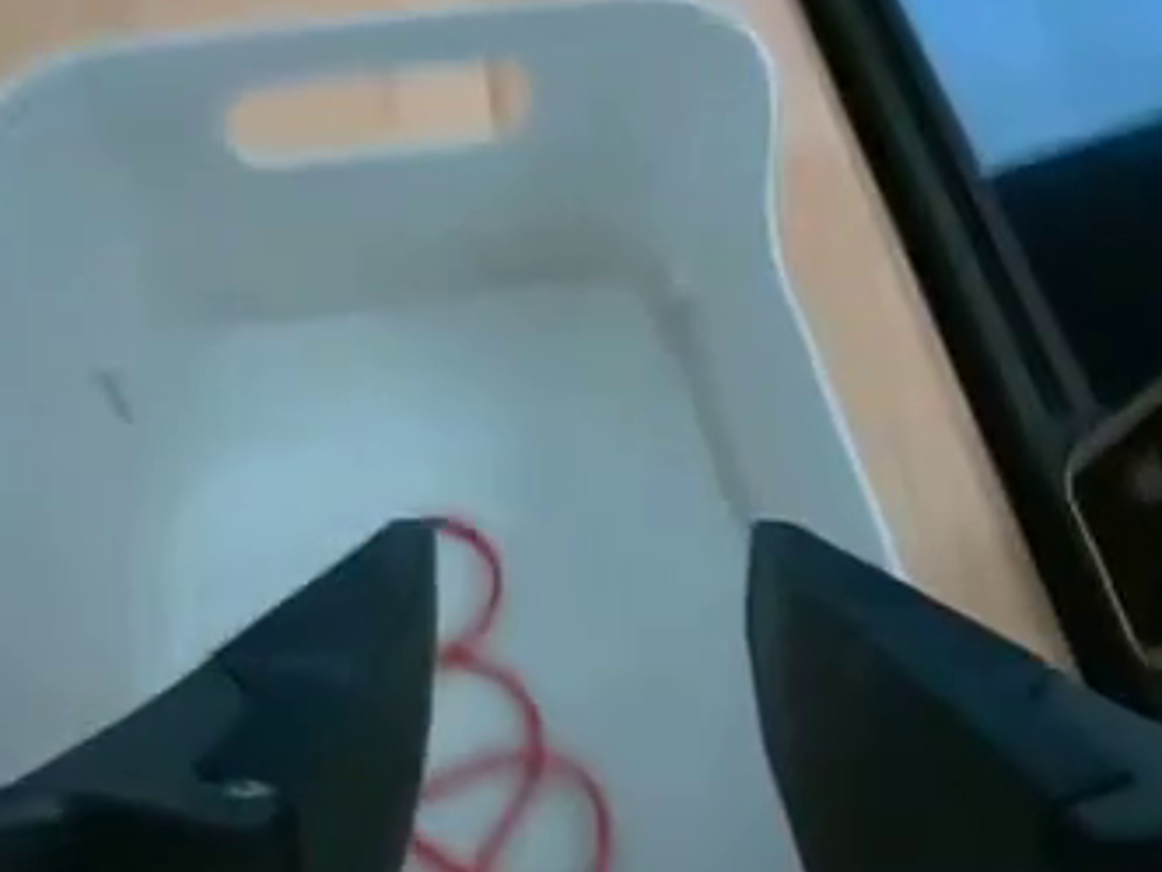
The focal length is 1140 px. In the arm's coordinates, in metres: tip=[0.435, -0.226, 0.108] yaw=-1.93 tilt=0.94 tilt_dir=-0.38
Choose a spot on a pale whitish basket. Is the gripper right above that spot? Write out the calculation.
Pale whitish basket: pixel (372, 57)
Where the gripper would land: (526, 842)
Error right in the picture ≈ -0.030 m
Error up in the picture ≈ 0.118 m
Picture right, in the arm's axes = (cos(yaw), sin(yaw)) = (cos(-1.93), sin(-1.93)) = (-0.352, -0.936)
Picture up, in the arm's axes = (-sin(yaw), cos(yaw)) = (0.936, -0.352)
Move = error right * picture right + error up * picture up = -0.030 * (-0.352, -0.936) + 0.118 * (0.936, -0.352) = (0.121, -0.013) m
Target = tip + move = (0.435, -0.226) + (0.121, -0.013) = (0.556, -0.239) m
Length of the move = sqrt(0.121^2 + (-0.013)^2) = 0.122 m
Lined up (within 0.02 m)? 0.122 >= 0.02, so no
